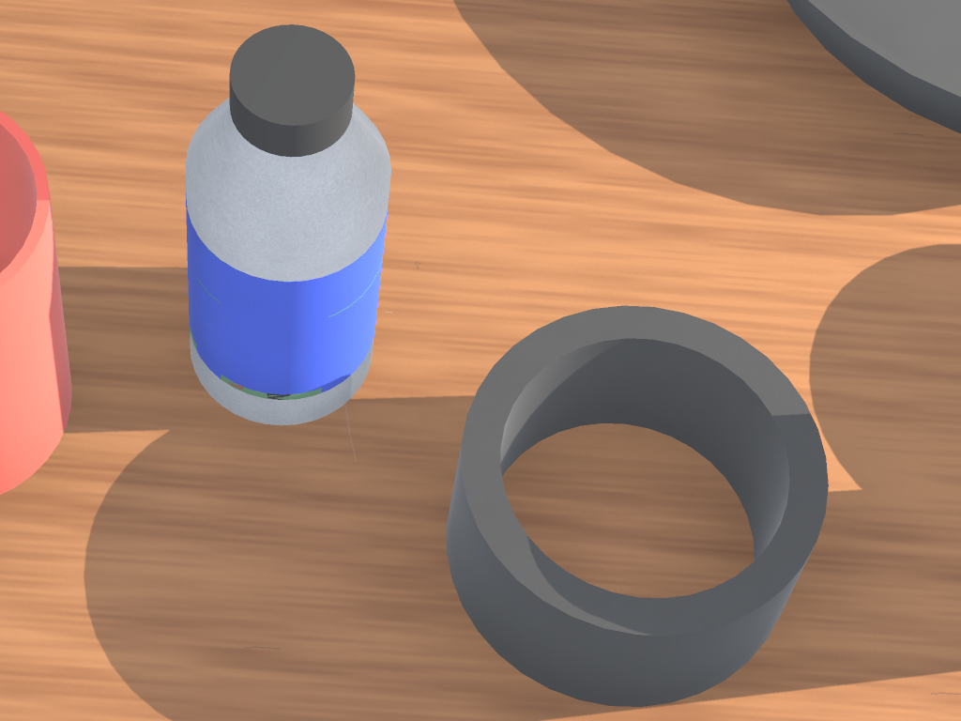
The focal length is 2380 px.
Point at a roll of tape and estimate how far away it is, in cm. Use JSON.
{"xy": [678, 401], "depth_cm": 66.2}
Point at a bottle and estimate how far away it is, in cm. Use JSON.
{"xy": [285, 231], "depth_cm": 58.8}
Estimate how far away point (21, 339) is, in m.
0.595
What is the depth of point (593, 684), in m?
0.626
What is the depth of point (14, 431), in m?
0.628
